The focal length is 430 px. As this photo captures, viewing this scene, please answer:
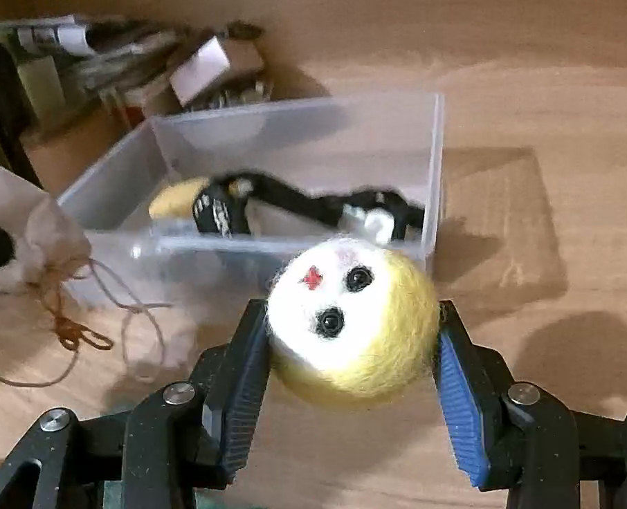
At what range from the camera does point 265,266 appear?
19.6 centimetres

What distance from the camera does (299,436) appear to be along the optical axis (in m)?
0.19

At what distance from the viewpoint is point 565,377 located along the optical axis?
175 mm

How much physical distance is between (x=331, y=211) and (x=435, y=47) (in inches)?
9.04

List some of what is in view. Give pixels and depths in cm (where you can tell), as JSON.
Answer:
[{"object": "clear bin", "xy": [432, 165]}, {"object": "yellow felt ball", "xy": [351, 325], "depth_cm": 9.9}]

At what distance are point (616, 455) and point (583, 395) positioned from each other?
0.13m

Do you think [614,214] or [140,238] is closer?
[140,238]

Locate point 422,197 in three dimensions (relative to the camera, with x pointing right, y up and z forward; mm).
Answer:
(80, 41, 305)

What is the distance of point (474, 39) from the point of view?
1.109 ft

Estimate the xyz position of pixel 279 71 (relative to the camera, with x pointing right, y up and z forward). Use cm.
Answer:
(-3.8, 19.3, 42.6)

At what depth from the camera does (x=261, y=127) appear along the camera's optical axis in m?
0.32

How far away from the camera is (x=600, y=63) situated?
0.30 m

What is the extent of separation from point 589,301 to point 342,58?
0.32 m

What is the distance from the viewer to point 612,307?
0.19 metres

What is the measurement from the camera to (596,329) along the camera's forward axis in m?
0.19

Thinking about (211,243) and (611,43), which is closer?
(211,243)

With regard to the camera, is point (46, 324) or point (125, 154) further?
point (125, 154)
